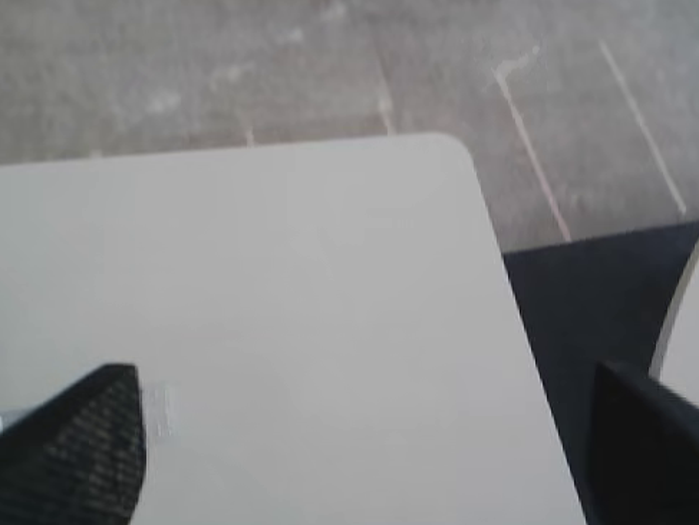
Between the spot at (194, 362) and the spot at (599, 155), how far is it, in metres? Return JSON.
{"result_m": 1.410}

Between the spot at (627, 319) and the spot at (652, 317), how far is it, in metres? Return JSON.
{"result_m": 0.055}

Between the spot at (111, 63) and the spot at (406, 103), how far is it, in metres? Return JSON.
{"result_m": 0.669}

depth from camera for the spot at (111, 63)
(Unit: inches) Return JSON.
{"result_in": 61.8}

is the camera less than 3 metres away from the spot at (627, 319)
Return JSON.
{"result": true}

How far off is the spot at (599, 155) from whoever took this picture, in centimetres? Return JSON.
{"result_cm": 167.7}

